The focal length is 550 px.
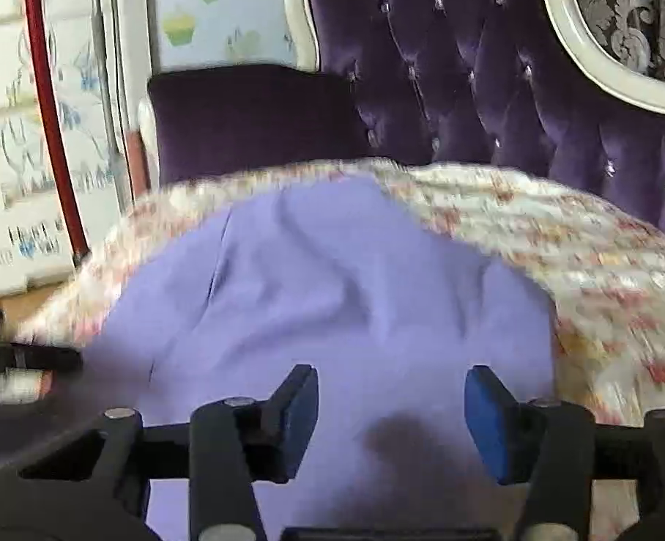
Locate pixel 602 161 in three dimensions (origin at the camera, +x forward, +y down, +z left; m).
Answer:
(0.610, -0.135, -0.334)

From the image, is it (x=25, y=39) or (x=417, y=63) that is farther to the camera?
(x=25, y=39)

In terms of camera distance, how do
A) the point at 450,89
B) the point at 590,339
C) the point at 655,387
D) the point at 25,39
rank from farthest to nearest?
1. the point at 25,39
2. the point at 450,89
3. the point at 590,339
4. the point at 655,387

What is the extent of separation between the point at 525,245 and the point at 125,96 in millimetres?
776

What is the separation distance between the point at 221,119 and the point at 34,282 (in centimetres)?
87.4

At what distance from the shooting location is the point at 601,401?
0.884 ft

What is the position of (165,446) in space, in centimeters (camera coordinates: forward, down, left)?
(8.8, 3.0, 2.9)

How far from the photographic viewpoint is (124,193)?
47.27 inches

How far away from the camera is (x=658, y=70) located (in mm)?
558

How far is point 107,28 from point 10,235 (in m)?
0.581

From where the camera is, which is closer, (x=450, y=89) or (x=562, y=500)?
(x=562, y=500)

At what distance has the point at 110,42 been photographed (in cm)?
110.5

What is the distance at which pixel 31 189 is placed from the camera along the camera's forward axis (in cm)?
123.4

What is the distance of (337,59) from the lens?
2.736 ft

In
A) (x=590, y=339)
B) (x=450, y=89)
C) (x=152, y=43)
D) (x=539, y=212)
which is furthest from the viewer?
(x=152, y=43)

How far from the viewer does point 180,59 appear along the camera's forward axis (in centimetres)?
92.8

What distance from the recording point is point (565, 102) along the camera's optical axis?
646 mm

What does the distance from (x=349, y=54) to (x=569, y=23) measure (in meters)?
0.349

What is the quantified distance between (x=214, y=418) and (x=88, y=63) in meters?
1.326

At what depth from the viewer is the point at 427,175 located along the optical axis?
2.488 ft

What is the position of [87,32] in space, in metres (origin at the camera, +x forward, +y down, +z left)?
(1.128, -0.558, 0.603)

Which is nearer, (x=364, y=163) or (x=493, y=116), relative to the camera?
(x=493, y=116)

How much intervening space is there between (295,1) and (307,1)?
0.073 feet
